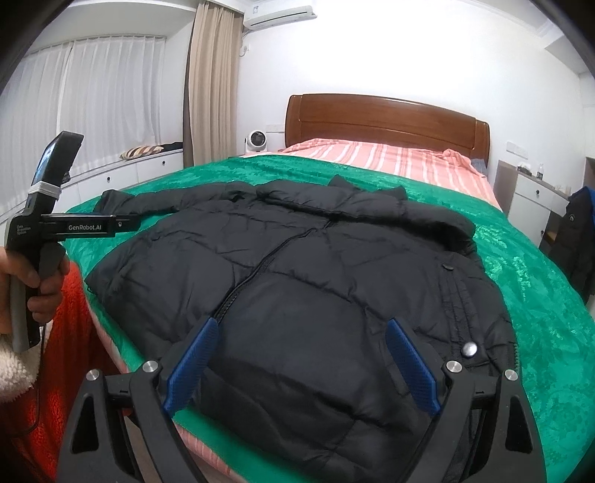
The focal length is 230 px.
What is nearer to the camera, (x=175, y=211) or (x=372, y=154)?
(x=175, y=211)

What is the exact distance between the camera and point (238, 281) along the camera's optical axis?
19.8 cm

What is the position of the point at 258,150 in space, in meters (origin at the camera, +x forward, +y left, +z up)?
(2.354, 0.462, 1.190)

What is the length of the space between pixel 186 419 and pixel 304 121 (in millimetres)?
2371

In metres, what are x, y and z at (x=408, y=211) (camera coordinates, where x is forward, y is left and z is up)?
(0.333, -0.174, 0.071)

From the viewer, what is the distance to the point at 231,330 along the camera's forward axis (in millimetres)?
153

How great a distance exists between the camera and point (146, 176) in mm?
1906

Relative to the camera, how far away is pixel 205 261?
21.8 centimetres

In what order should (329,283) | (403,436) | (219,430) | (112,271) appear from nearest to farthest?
(403,436)
(219,430)
(329,283)
(112,271)

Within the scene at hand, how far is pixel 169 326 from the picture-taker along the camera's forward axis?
0.163 metres

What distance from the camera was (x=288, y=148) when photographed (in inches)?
79.01

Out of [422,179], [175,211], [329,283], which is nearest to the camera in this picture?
[329,283]

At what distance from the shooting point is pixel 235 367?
129mm

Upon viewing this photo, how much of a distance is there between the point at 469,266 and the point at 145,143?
3272 mm

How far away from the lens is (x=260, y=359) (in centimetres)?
13.2

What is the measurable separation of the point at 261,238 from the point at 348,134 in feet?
6.439

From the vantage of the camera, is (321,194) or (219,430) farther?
(321,194)

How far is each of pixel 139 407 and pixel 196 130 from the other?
272.9cm

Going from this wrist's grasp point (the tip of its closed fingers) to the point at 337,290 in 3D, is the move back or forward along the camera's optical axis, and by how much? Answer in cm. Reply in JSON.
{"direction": "forward", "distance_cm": 5.6}

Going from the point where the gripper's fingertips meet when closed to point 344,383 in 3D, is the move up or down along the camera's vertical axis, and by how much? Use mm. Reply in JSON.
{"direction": "down", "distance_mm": 40}

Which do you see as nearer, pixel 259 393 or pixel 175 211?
pixel 259 393

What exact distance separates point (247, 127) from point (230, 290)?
2801 millimetres

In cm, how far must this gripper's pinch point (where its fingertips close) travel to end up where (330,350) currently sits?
3.4

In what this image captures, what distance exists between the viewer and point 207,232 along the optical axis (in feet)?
0.889

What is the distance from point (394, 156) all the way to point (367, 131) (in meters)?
0.461

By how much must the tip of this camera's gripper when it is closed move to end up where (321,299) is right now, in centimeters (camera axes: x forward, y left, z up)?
(4.9, -1.6, 0.2)

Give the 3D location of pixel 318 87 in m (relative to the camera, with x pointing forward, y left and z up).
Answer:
(1.807, -0.187, 1.671)
